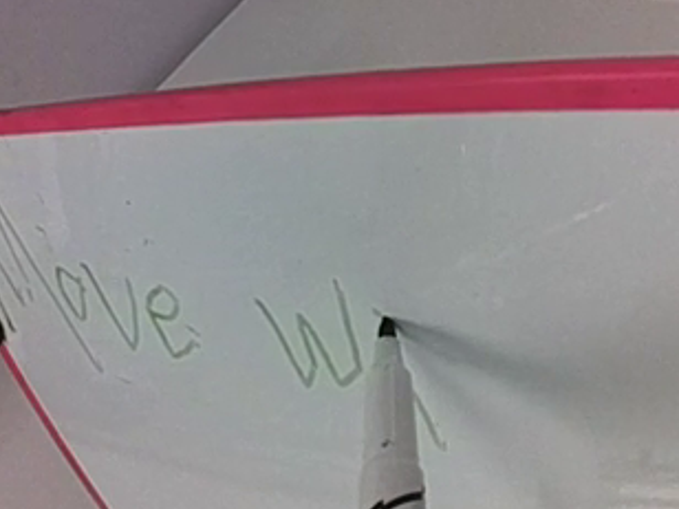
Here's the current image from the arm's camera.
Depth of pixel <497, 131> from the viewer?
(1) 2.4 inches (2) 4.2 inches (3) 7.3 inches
(2)

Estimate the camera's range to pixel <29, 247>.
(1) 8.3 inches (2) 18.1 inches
(1)

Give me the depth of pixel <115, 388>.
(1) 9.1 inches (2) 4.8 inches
(1)

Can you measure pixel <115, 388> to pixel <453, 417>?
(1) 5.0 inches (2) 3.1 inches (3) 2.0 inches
(1)

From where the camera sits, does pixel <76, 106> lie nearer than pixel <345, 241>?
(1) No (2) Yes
(1)

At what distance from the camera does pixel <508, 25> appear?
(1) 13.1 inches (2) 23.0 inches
(2)

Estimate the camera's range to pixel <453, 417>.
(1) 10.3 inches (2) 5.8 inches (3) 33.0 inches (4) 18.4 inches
(2)

